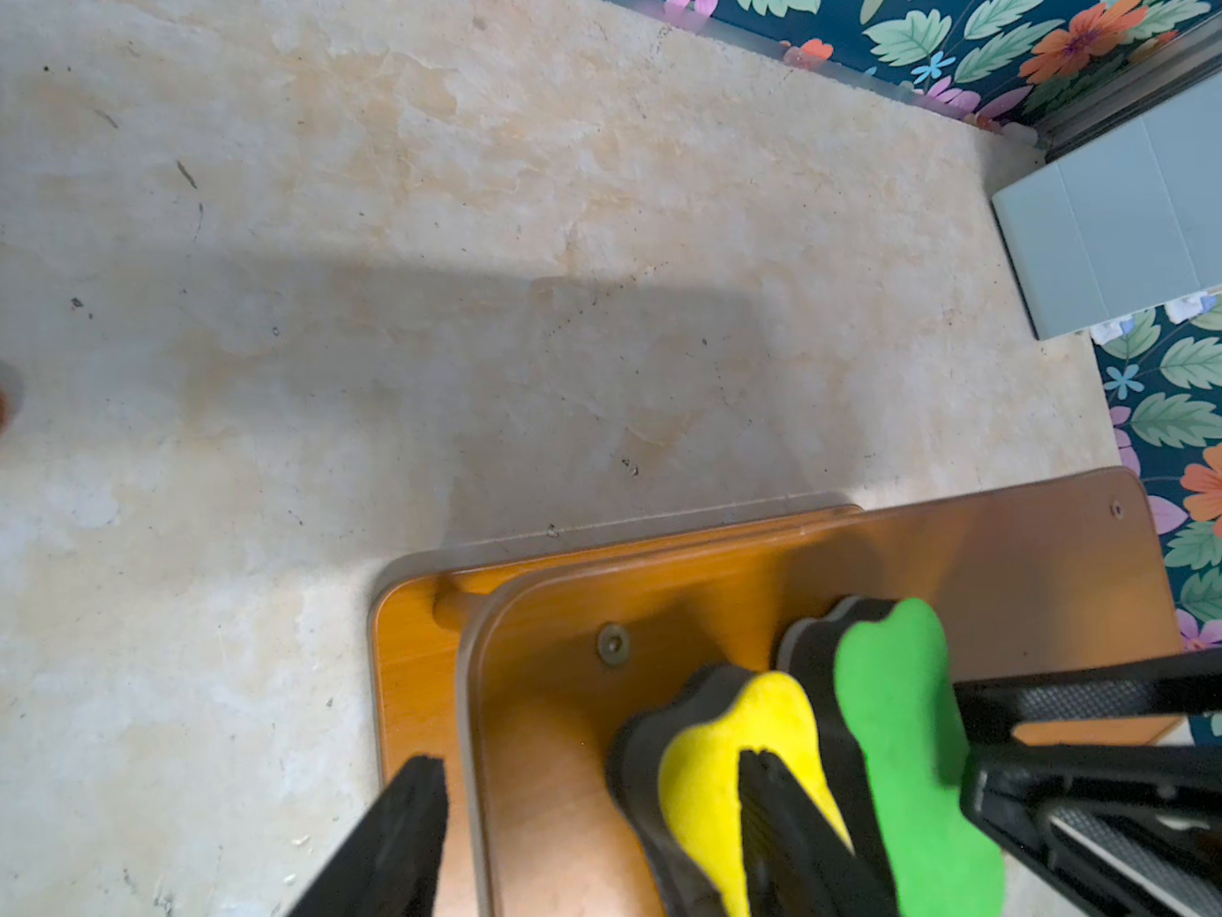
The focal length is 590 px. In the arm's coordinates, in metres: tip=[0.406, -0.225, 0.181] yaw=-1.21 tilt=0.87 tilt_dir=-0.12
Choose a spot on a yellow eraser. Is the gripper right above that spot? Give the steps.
Yellow eraser: at (709, 764)
Spot straight below the gripper: (549, 756)
Offset right in the image ≈ 0.022 m
Offset up in the image ≈ 0.000 m
Image right, in the arm's axes = (cos(yaw), sin(yaw)) = (cos(-1.21), sin(-1.21)) = (0.353, -0.936)
Image up, in the arm's axes = (-sin(yaw), cos(yaw)) = (0.936, 0.353)
Move = offset right × image right + offset up × image up = 0.022 × (0.353, -0.936) + 0.000 × (0.936, 0.353) = (0.008, -0.021) m
New position = tip + move = (0.406, -0.225) + (0.008, -0.021) = (0.414, -0.246) m
Distance to move = √(0.008² + (-0.021)²) = 0.022 m
Lined up (within 0.02 m)? 0.022 ≥ 0.02, so no
